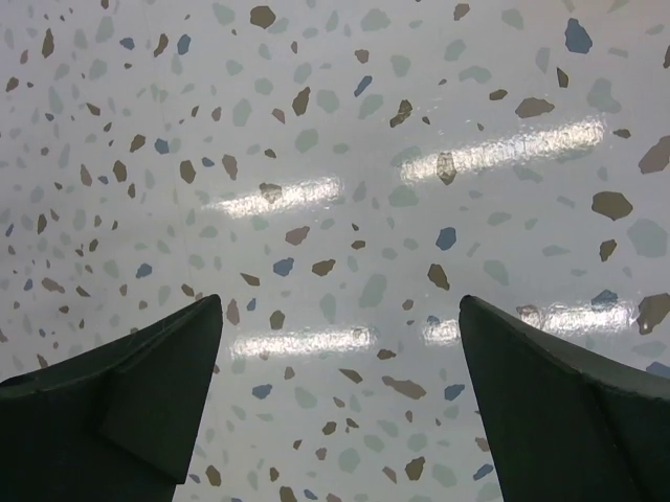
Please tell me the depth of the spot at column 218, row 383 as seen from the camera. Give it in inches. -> 13.4 inches
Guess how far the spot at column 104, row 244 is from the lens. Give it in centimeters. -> 36.6 centimeters
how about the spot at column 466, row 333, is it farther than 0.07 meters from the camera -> yep
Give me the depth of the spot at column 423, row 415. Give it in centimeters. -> 28.6 centimeters
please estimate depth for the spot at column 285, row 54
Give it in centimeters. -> 29.4 centimeters
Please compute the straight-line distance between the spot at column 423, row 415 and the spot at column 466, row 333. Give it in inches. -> 6.5 inches
